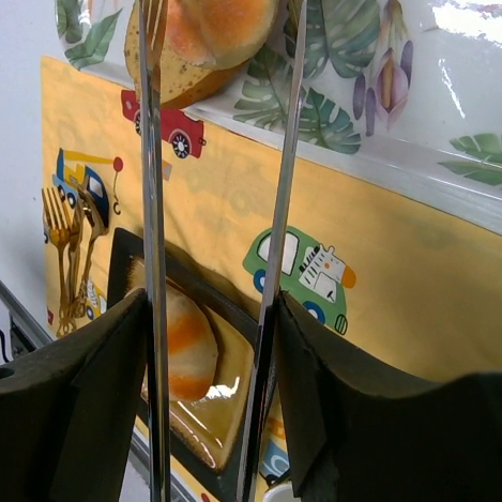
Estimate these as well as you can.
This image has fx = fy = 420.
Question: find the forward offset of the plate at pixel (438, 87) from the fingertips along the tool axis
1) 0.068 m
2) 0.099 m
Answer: 2

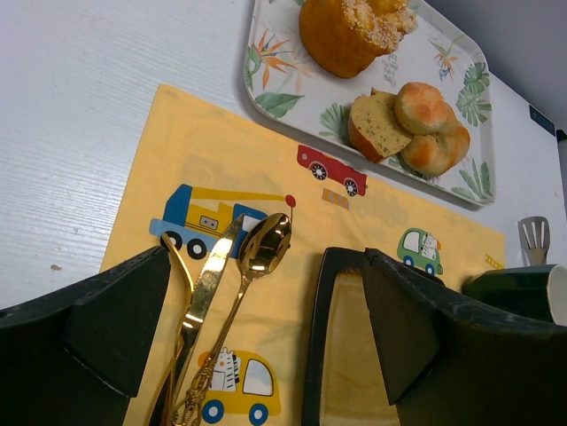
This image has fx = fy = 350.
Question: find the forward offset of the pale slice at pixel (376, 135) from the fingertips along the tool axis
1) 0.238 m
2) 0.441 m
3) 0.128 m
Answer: 1

